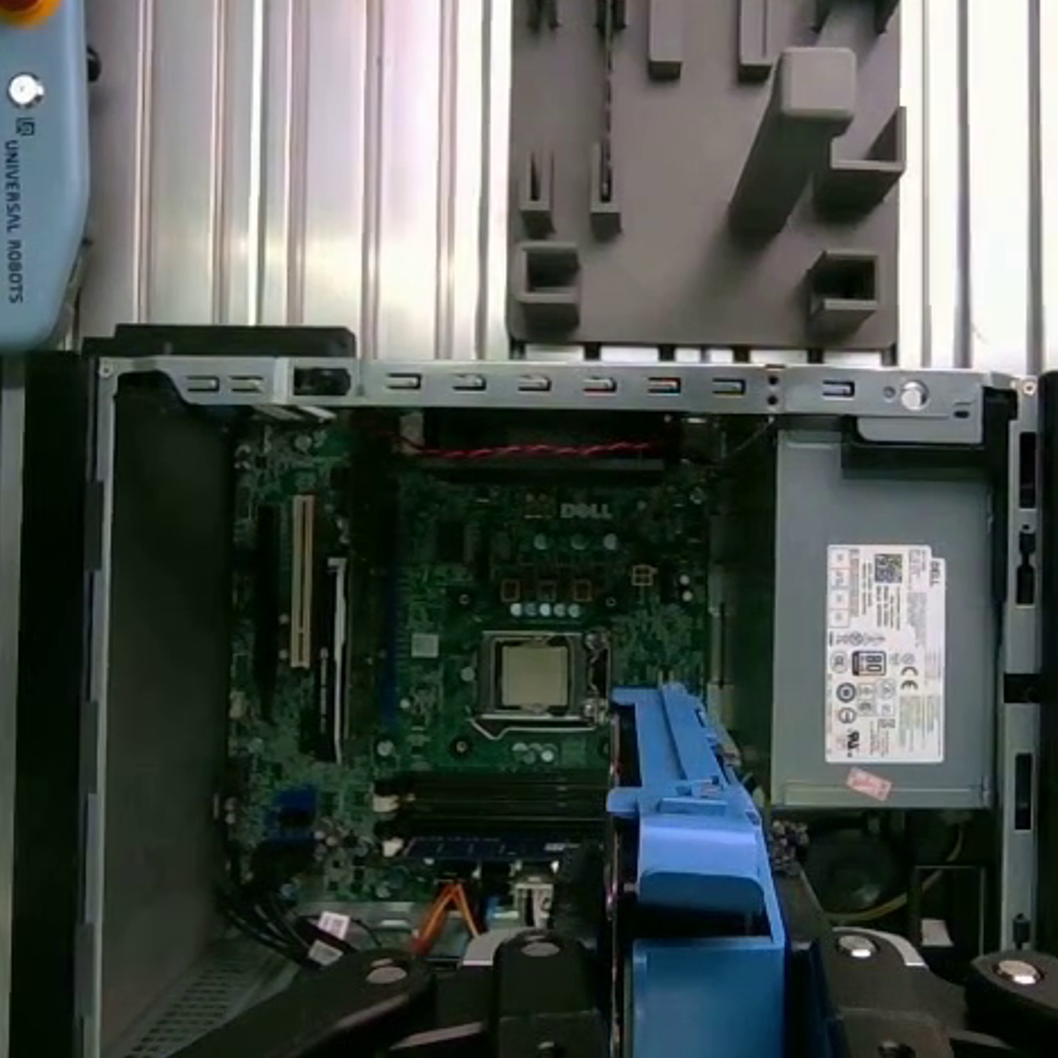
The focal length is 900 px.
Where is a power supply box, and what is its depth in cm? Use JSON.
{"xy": [889, 645], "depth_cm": 31.8}
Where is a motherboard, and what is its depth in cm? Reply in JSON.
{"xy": [514, 545], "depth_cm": 45.5}
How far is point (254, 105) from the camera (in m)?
0.47
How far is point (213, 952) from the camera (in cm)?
43.2
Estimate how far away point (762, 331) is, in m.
0.47
